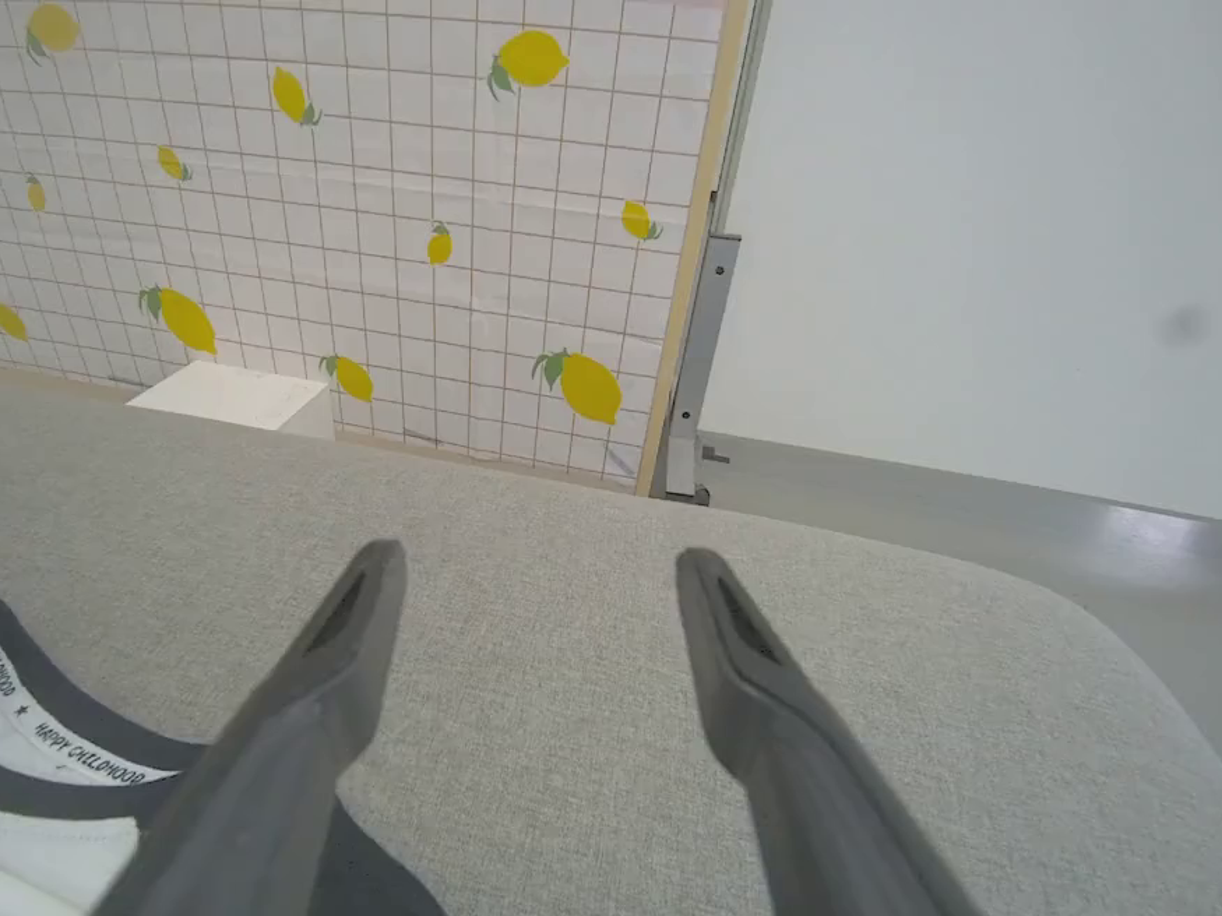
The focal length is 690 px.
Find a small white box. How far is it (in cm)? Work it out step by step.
Location: (218, 393)
Endpoints: (161, 381), (330, 412)
Size in the image = sqrt((330 - 161)^2 + (412 - 381)^2) = 172 px
Real size: about 24.6 cm
Distance from the camera = focal length * real size / size in the image = 690 * 24.6 / 172 = 98.7 cm
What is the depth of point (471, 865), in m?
0.22
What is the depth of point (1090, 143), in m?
0.78
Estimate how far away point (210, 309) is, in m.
0.98
